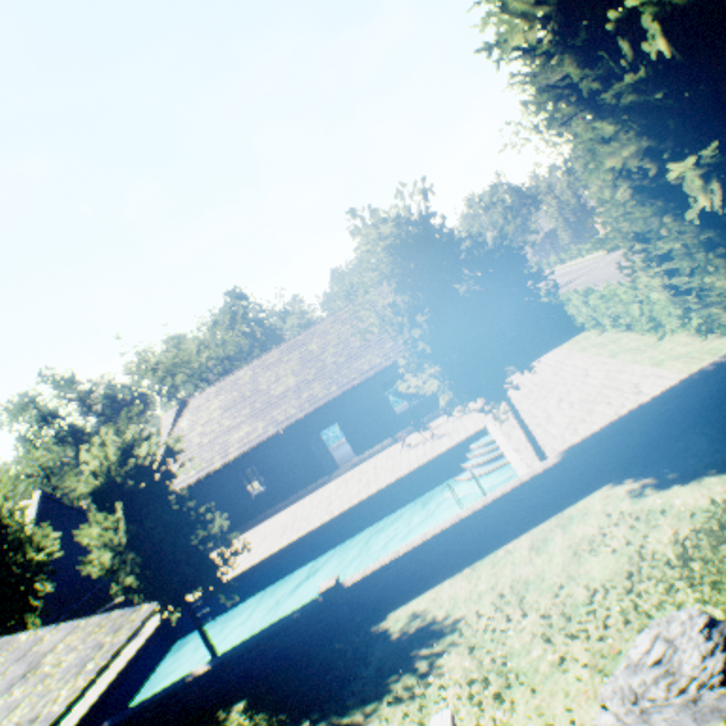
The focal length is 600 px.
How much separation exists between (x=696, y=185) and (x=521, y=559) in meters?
7.61

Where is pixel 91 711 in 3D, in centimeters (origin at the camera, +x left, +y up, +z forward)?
(798, -1017, 1972)

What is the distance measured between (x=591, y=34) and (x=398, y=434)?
86.3 ft

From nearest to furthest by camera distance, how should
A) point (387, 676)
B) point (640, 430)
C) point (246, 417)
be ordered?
point (387, 676)
point (640, 430)
point (246, 417)

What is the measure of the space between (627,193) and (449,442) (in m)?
16.5

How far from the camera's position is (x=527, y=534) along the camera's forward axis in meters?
12.7

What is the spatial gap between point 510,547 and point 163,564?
749 centimetres

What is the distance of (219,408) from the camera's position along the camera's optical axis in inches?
1482

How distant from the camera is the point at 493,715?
842 cm

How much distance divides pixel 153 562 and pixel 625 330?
19479 millimetres

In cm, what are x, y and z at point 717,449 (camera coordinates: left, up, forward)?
(-661, -157, 1117)

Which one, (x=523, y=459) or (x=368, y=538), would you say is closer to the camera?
(x=523, y=459)

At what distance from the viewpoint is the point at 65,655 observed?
7704 millimetres

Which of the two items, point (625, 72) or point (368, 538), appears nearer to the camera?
point (625, 72)

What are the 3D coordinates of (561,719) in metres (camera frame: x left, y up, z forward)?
(-2.38, -4.19, 7.64)

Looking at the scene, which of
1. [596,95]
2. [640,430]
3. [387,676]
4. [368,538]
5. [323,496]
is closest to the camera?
[596,95]

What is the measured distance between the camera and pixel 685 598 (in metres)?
8.16

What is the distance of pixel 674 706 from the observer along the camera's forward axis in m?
5.11

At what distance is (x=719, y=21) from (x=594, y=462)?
8922 millimetres

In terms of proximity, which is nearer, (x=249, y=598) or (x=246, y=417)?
(x=249, y=598)

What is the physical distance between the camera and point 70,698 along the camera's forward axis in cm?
660

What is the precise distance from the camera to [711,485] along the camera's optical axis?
33.5 feet

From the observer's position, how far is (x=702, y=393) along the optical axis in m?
12.8
